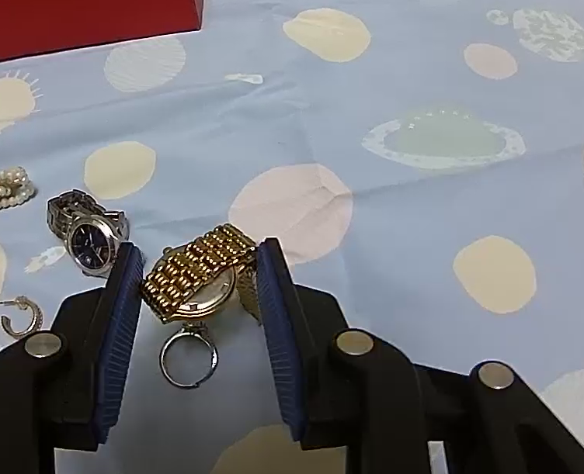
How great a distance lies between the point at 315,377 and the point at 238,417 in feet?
0.279

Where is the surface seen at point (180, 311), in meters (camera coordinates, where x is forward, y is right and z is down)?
(0.124, -0.029, 0.020)

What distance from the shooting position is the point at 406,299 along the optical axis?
0.169 meters

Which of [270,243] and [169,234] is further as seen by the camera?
[169,234]

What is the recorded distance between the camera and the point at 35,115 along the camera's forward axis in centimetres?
22.1

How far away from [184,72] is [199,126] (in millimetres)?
41

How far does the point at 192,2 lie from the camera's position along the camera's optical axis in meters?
0.232

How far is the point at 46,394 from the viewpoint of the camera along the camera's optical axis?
0.215 feet

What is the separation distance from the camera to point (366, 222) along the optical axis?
7.26 inches

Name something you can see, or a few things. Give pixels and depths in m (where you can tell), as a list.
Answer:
- silver ring (189,360)
- gold watch (200,275): 0.125 m

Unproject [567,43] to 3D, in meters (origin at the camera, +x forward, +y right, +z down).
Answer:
(0.231, 0.167, -0.099)

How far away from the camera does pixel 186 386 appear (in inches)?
6.15

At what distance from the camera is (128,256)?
105mm

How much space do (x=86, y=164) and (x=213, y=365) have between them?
0.112 m

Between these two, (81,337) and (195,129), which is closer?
(81,337)

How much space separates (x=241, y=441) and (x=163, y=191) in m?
0.107

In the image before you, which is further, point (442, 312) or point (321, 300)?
point (442, 312)

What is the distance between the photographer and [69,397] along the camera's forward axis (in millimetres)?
66
